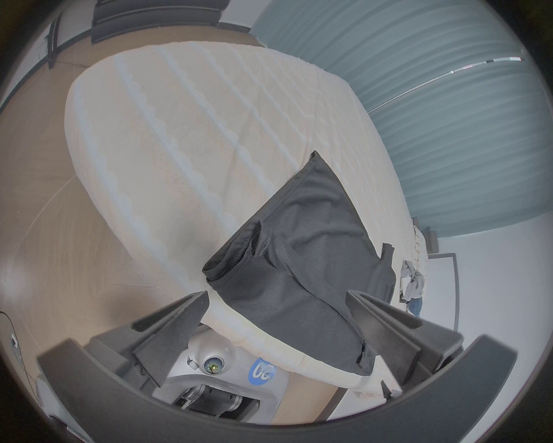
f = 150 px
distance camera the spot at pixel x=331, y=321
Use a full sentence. The photo places the spot at pixel x=331, y=321 at a depth of 230 mm.
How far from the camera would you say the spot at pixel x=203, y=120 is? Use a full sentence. Measured from the camera, the spot at pixel x=203, y=120 is 164 mm away.
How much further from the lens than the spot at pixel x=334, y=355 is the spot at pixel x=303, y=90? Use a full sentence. With the spot at pixel x=334, y=355 set to zero depth, the spot at pixel x=303, y=90 sits at 116 mm.
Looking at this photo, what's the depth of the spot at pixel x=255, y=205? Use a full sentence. In camera coordinates, the spot at pixel x=255, y=205 has a depth of 191 mm.
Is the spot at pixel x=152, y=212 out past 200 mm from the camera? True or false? False.
